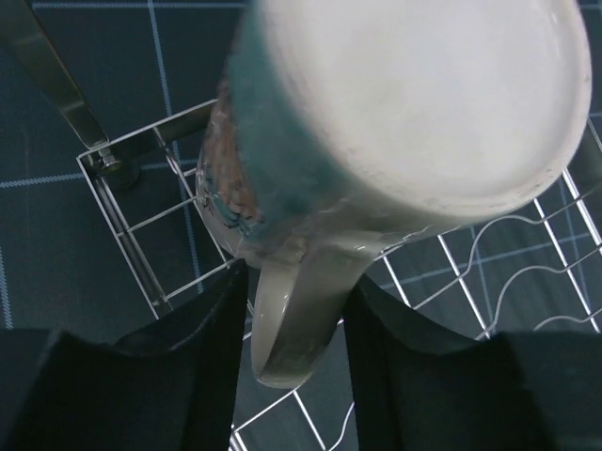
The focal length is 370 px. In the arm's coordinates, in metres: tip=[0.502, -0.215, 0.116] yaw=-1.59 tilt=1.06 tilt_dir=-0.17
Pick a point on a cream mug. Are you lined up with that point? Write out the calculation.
Cream mug: at (374, 126)
Where the gripper would land if lowered straight down: (293, 272)
Error right in the image ≈ -0.010 m (measured parallel to the ground, though from here the point appears right of the landing spot)
Error up in the image ≈ 0.021 m
Image right, in the arm's axes = (cos(yaw), sin(yaw)) = (cos(-1.59), sin(-1.59)) = (-0.019, -1.000)
Image up, in the arm's axes = (-sin(yaw), cos(yaw)) = (1.000, -0.019)
Move = error right · image right + error up · image up = -0.010 · (-0.019, -1.000) + 0.021 · (1.000, -0.019) = (0.021, 0.010) m
New position = tip + move = (0.502, -0.215) + (0.021, 0.010) = (0.523, -0.205) m
Distance to move = √(0.021² + 0.010²) = 0.023 m
Lined up (within 0.02 m)? 0.023 ≥ 0.02, so no
